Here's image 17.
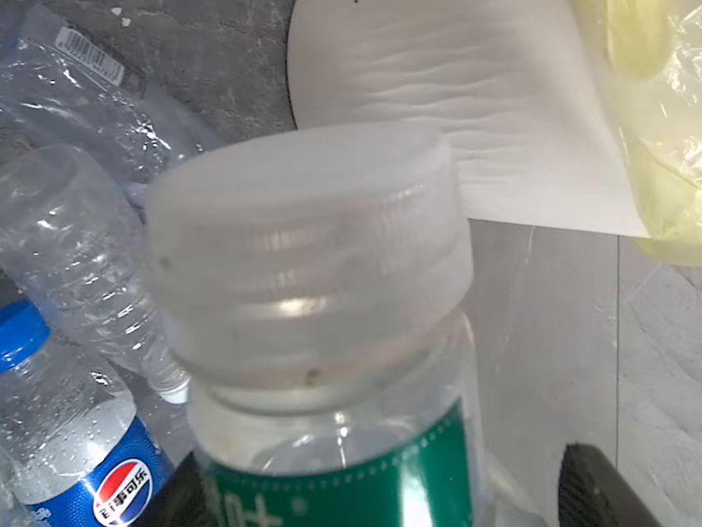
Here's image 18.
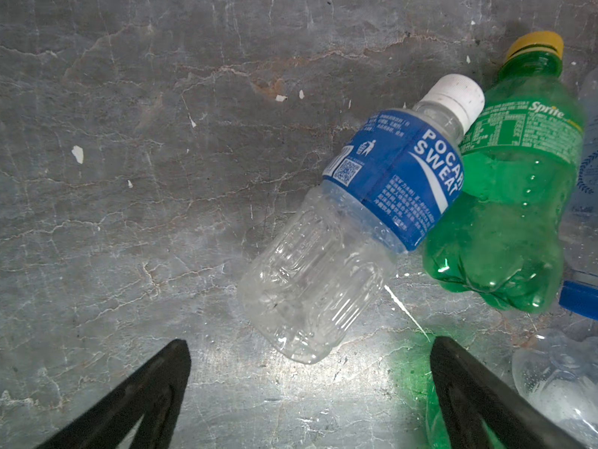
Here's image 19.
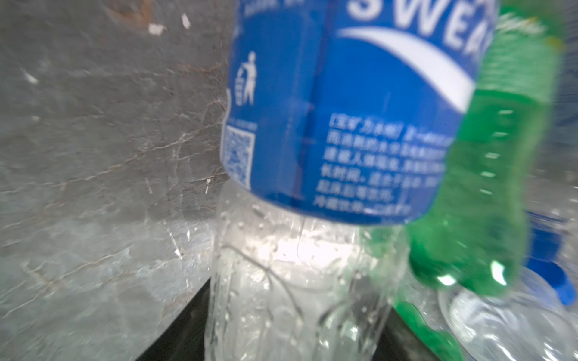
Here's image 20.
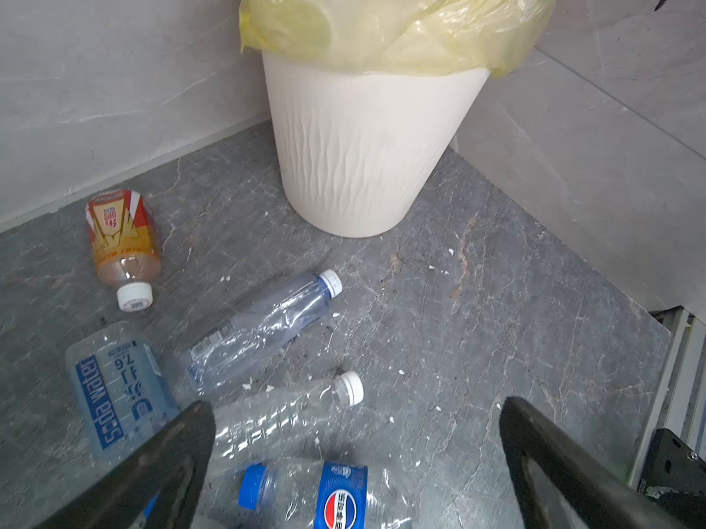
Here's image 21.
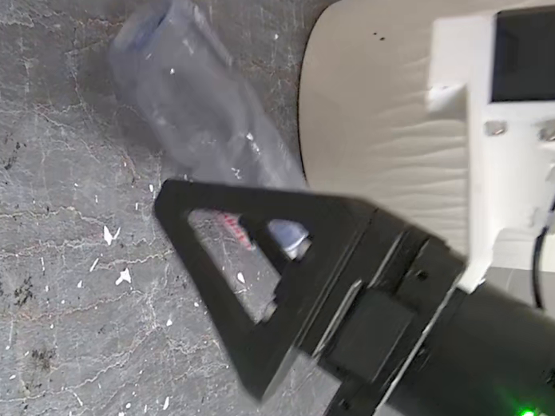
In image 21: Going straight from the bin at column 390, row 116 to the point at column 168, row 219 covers 9.8 in.
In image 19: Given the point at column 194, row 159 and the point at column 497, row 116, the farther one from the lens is the point at column 194, row 159.
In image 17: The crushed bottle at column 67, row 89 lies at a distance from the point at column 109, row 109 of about 0.8 in.
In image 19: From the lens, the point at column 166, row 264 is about 4.8 in away.
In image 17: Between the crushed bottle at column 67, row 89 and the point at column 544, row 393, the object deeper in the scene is the point at column 544, row 393.
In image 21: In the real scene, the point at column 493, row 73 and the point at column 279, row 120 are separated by 9.4 in, point to point.
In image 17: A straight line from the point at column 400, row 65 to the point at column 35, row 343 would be 9.8 in long.
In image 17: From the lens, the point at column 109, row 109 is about 10.4 in away.
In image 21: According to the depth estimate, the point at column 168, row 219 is 7.9 in from the camera.
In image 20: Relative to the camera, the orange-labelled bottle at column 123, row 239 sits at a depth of 13.0 in.
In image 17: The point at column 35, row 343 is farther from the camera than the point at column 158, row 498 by 7.2 in.
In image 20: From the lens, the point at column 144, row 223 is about 13.9 in away.
